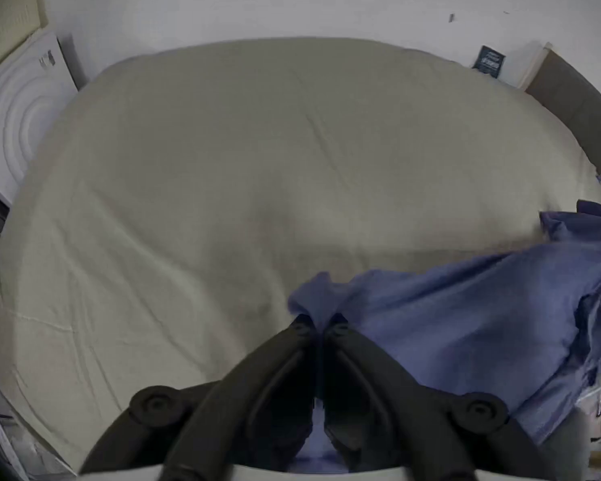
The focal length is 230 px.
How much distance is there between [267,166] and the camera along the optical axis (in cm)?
29.4

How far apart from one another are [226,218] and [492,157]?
0.493m

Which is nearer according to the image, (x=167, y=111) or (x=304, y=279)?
(x=304, y=279)

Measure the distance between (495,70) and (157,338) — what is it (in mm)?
1495

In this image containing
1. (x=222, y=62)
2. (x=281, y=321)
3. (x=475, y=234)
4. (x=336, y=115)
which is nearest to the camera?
(x=281, y=321)

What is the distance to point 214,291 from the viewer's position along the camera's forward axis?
0.227 metres

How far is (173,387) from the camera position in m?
0.185

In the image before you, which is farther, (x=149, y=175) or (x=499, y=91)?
(x=499, y=91)

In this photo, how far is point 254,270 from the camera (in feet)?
0.779

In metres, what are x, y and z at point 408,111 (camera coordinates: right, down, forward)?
(0.210, -0.254, 0.371)

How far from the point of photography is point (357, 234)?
25.6 cm

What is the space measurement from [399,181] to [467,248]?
134 mm

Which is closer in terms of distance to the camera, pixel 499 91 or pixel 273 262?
pixel 273 262

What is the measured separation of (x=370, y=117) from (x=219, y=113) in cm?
26.9

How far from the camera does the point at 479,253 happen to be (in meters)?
0.247

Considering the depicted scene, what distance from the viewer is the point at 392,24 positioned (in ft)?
1.792

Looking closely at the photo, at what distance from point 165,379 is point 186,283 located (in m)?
0.109

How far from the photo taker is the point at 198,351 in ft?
0.664

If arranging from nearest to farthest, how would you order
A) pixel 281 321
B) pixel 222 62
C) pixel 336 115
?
pixel 281 321, pixel 336 115, pixel 222 62

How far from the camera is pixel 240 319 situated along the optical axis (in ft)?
0.712

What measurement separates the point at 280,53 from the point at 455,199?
0.576 m

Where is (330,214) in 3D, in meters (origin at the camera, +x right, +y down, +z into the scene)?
(0.035, -0.031, 0.266)

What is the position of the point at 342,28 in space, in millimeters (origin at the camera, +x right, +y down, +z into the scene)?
(134, -771, 585)
